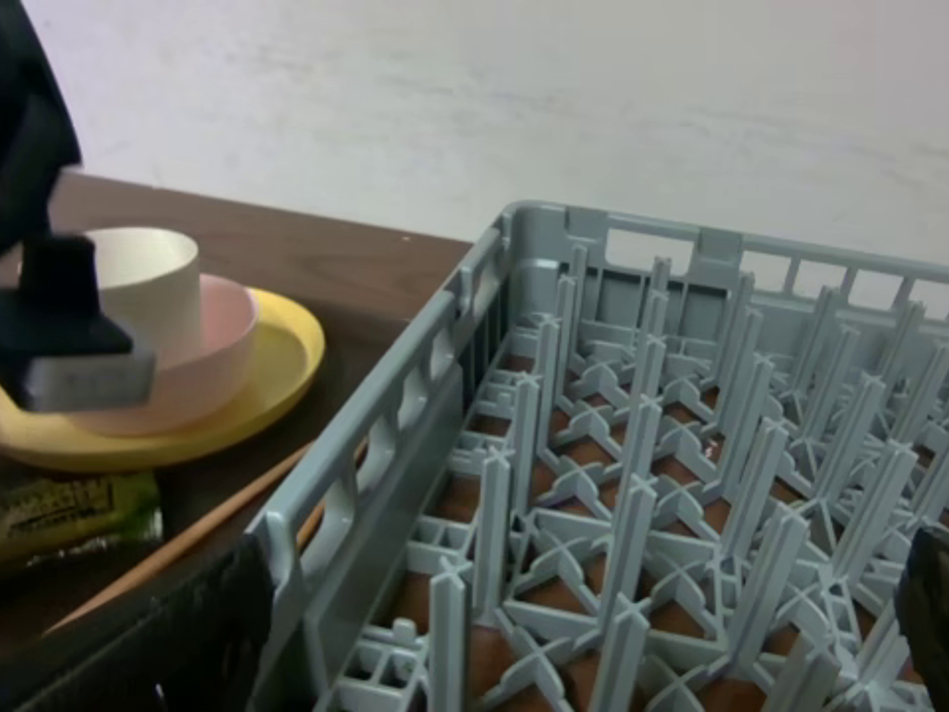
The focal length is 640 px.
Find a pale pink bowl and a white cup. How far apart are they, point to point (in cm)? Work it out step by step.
Pale pink bowl: pixel (198, 382), depth ≈ 33.6 cm
White cup: pixel (147, 256), depth ≈ 34.3 cm
Offset across the image ≈ 7.5 cm
Depth offset = 34.3 - 33.6 = 0.7 cm
Straight-line distance = √(offset across the image² + depth offset²) = √(7.5² + 0.7²) = 7.5 cm
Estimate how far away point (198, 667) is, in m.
0.082
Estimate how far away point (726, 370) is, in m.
0.430
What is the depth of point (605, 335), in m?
0.463
